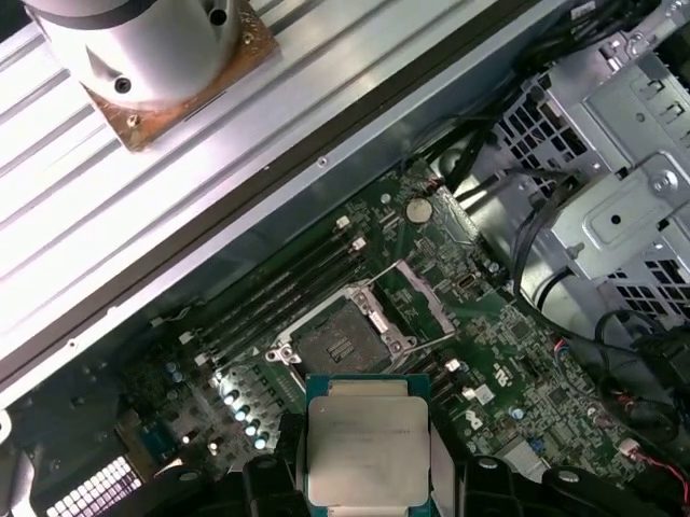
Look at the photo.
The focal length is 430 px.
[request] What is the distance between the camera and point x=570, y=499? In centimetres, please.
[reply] 9.8 cm.
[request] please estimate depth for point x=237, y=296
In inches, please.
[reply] 13.2 in.
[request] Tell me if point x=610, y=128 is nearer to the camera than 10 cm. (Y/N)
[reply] N.
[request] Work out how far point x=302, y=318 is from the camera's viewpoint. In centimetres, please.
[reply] 33.4 cm.
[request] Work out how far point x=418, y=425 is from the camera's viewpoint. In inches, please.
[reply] 5.9 in.
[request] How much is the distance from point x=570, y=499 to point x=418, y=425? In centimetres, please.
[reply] 5.7 cm.
